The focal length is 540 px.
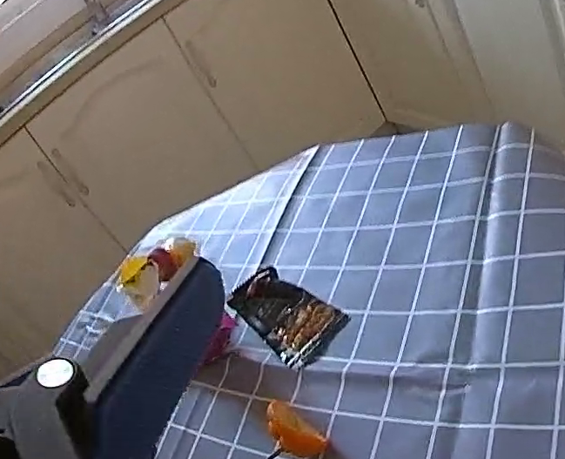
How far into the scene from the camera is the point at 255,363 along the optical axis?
15.44 inches

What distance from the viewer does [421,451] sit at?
27.9 cm

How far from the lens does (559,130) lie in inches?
41.52

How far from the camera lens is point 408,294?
35.9 centimetres

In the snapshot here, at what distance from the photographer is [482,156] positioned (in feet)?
1.337

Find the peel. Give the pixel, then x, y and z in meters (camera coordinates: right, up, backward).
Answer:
(297, 434), at (0.002, -0.121, -0.303)

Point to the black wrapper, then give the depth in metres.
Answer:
(292,318), 0.395 metres

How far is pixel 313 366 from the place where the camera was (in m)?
0.362

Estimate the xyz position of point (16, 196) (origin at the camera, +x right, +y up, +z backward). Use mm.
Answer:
(-667, 42, -1218)

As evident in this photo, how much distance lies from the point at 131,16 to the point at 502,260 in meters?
1.169

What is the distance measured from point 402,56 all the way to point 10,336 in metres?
1.322

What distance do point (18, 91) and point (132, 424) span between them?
5.410 ft

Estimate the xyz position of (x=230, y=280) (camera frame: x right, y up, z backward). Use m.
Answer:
(-0.047, -0.045, -0.475)

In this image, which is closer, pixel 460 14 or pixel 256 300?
pixel 256 300

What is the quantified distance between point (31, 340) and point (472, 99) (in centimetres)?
134.6

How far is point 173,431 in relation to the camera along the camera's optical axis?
15.28 inches

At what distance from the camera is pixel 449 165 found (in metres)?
0.422

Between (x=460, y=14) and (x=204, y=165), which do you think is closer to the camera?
(x=460, y=14)

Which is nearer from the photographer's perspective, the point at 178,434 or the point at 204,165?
the point at 178,434
